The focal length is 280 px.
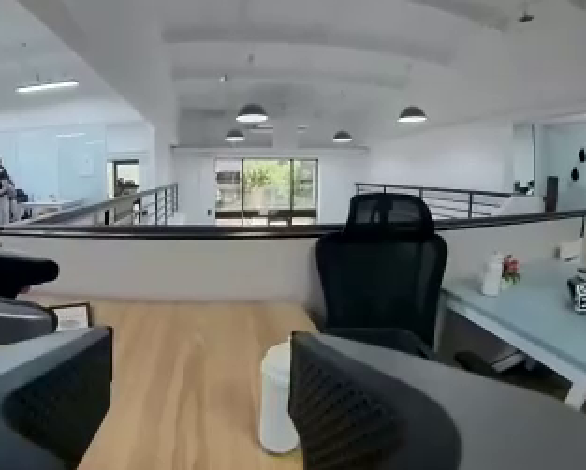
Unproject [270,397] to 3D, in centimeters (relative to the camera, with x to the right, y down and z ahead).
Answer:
(-2.2, 25.2, 42.0)

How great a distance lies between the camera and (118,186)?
4784 mm

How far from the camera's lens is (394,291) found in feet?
3.72

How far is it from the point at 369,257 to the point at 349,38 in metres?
4.97

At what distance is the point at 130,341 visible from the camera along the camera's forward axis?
70.0 centimetres

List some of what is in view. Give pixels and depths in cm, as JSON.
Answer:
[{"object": "bottle", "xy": [276, 399], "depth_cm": 41.4}]

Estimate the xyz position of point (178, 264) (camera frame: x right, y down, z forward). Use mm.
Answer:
(-416, 120, 992)

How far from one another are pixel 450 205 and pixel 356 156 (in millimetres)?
2451

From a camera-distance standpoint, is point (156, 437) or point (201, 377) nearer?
point (156, 437)

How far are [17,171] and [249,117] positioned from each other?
191.43 inches

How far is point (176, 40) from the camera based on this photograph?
3702 millimetres

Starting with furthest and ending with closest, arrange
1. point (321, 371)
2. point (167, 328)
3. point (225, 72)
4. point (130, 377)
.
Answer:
point (225, 72), point (167, 328), point (130, 377), point (321, 371)

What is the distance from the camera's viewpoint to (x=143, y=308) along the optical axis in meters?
0.90

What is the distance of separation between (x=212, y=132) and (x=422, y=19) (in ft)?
15.62

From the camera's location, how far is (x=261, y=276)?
1.10 meters

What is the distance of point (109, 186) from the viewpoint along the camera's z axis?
15.260 feet

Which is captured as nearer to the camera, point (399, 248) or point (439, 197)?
point (399, 248)

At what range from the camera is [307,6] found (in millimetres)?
3472
